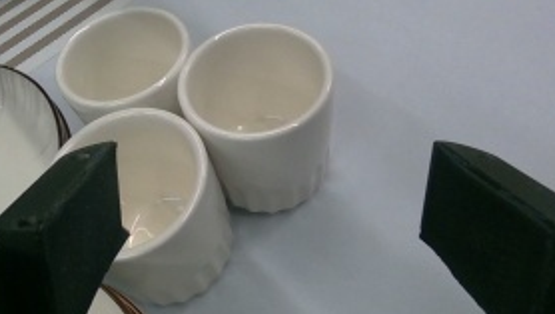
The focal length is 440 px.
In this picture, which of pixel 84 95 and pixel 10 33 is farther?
pixel 10 33

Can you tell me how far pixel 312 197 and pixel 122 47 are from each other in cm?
12.4

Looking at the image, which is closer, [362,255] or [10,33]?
[362,255]

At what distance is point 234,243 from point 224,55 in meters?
0.090

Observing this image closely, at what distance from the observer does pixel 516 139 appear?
0.748ft

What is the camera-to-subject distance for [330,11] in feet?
0.958

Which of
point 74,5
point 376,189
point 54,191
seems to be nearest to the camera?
point 54,191

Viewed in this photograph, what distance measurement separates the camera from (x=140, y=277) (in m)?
0.155

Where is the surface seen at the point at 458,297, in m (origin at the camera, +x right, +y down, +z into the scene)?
(0.075, 0.058, 0.191)

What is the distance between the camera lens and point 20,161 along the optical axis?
228mm

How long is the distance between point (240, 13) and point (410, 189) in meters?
0.168

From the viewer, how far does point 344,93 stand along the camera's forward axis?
0.254m

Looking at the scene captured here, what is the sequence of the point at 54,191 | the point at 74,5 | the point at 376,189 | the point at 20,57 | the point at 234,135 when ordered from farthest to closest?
the point at 74,5
the point at 20,57
the point at 376,189
the point at 234,135
the point at 54,191

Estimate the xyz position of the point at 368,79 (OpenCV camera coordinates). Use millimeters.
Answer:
(52, -46, 258)

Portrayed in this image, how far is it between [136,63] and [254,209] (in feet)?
0.331

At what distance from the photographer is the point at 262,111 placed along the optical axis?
0.231 meters

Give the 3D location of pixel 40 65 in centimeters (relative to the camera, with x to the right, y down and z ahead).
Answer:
(-16.8, -6.5, 29.0)

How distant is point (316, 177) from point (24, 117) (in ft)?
0.551

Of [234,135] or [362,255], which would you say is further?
[362,255]

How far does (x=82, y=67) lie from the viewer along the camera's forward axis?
0.202 meters

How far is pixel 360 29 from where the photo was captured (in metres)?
0.280

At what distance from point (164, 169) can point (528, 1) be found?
0.245 m

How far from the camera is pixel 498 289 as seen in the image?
0.074 m
